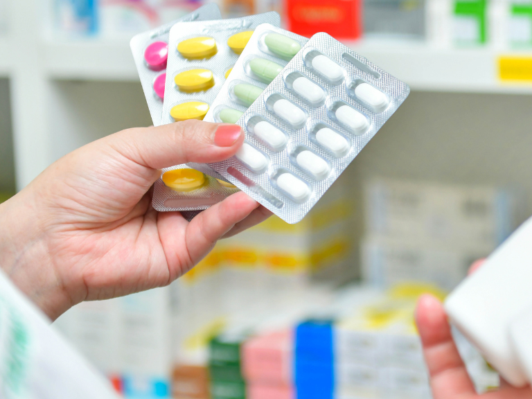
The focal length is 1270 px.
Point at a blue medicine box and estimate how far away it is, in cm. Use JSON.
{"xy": [314, 369], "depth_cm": 92.7}
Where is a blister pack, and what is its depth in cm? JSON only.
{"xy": [307, 121], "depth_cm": 65.0}
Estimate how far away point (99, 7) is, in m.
0.909
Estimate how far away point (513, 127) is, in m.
1.033
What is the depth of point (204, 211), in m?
0.655
